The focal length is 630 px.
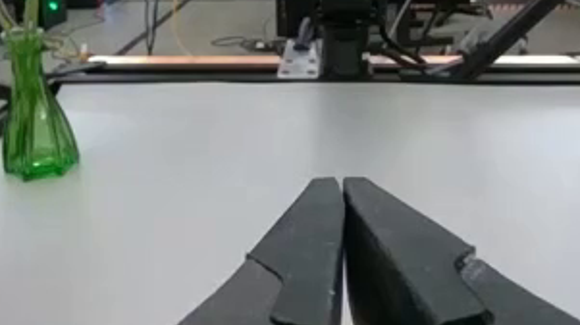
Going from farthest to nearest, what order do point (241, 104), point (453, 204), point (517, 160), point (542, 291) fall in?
point (241, 104) → point (517, 160) → point (453, 204) → point (542, 291)

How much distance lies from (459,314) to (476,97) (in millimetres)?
681

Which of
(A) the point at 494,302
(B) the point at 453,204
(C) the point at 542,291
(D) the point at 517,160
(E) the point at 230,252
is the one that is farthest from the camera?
(D) the point at 517,160

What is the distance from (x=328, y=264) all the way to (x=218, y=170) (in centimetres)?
48.9

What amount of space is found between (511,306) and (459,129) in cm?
58.5

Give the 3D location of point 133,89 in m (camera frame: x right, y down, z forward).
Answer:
(-0.193, -0.091, 0.766)

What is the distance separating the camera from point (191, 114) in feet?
2.247

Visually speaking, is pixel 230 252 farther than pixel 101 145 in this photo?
No

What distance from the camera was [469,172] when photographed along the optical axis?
1.781 feet

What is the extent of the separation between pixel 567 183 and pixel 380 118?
20.3 centimetres

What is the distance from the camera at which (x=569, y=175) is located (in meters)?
0.532

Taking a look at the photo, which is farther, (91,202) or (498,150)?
(498,150)

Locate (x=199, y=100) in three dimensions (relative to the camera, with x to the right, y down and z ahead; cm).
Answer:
(-10.5, -7.3, 72.4)

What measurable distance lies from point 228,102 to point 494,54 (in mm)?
318

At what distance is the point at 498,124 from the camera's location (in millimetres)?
636

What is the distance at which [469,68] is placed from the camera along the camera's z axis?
74.1cm

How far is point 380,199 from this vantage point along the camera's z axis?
0.094 m

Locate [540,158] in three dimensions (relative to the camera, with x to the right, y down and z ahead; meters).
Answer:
(0.225, -0.004, 0.564)

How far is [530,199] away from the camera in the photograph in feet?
1.636

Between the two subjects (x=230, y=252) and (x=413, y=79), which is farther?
(x=413, y=79)

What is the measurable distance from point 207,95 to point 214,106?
1.61 inches

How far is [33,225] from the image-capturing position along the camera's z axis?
0.479 m

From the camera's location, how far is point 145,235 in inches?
18.14
